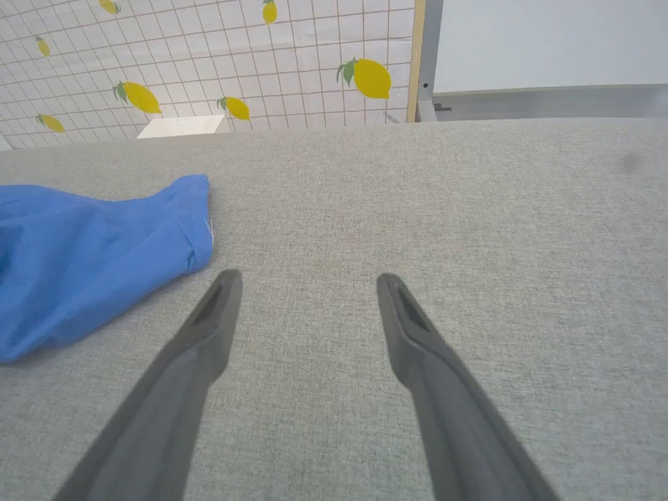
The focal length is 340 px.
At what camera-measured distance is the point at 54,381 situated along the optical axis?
17.5cm

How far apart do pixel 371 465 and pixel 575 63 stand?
3.532ft

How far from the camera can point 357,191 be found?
26.3 cm

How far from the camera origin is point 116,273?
0.644 feet

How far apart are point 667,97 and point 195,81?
118.6 cm

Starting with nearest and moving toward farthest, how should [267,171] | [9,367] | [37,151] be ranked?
[9,367] < [267,171] < [37,151]

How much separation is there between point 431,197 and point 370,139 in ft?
0.325

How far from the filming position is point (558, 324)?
7.12 inches

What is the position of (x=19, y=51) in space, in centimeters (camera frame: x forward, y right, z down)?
(76.1, -79.4, -50.8)

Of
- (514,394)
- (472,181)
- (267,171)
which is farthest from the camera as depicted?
(267,171)

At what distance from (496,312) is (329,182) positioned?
0.493 feet

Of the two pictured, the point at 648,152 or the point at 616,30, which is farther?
the point at 616,30

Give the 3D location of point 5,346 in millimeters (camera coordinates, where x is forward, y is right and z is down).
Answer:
(170, -183, 54)

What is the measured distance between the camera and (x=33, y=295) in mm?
175

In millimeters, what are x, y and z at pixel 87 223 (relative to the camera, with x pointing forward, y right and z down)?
(211, -163, -18)

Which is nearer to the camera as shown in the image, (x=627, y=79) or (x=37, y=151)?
(x=37, y=151)

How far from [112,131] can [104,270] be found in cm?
93.9

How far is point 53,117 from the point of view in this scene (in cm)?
90.4

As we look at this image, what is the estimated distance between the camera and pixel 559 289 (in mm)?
195

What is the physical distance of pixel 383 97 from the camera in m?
0.794

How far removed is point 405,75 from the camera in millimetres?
755

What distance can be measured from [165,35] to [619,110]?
1129 millimetres

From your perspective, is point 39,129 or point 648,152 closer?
point 648,152
